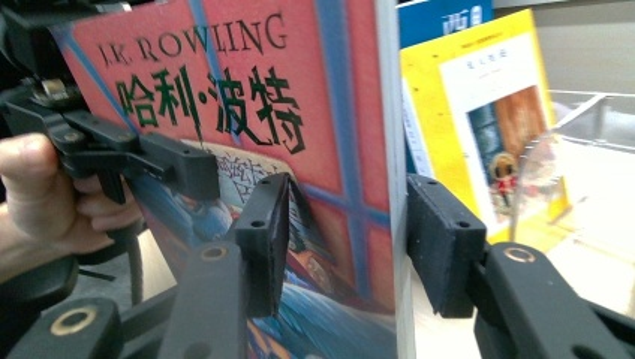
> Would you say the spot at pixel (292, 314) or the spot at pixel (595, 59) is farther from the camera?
the spot at pixel (595, 59)
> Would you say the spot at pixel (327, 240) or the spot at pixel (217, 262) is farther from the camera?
the spot at pixel (327, 240)
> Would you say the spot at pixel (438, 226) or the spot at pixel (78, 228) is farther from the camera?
the spot at pixel (78, 228)
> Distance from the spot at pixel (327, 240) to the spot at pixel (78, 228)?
~180 millimetres
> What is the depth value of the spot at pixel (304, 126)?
~86 millimetres
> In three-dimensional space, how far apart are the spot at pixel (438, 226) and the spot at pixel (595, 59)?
~1561 millimetres
